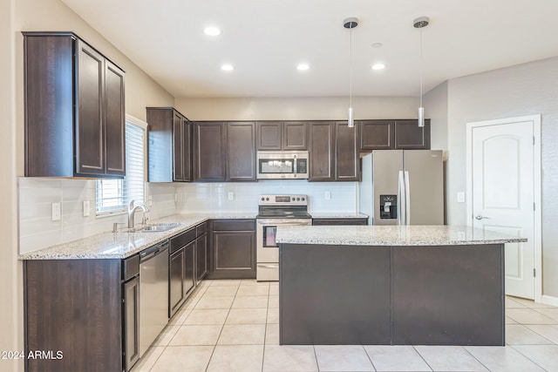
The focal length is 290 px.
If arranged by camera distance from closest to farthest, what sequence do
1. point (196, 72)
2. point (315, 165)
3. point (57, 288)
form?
point (57, 288) < point (196, 72) < point (315, 165)

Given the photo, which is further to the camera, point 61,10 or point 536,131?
point 536,131

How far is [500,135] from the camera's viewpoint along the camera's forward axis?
11.6ft

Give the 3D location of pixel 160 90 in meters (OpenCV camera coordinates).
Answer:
(-1.67, -1.35, 4.14)

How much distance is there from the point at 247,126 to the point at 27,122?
2843 millimetres

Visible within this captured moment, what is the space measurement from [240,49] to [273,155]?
1704mm

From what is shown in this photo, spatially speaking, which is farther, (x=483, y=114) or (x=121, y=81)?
(x=483, y=114)

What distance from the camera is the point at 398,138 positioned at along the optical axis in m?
4.40

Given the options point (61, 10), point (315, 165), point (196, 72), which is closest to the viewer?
point (61, 10)

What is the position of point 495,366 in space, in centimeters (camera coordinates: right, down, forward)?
(158, 132, 214)

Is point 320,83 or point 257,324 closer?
point 257,324

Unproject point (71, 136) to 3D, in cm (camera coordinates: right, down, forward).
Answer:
(-132, -32, 186)

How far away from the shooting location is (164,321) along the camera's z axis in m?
2.62

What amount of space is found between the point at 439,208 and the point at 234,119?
323 cm

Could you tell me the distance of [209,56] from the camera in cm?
318

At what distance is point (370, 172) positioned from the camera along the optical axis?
13.0 ft

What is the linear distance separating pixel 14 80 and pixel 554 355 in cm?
430

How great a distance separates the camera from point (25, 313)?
1866 mm

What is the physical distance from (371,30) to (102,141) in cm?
245

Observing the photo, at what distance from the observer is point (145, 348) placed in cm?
223

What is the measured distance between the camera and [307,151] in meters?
4.42

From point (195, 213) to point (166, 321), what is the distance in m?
2.18

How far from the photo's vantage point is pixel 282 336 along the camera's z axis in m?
2.44
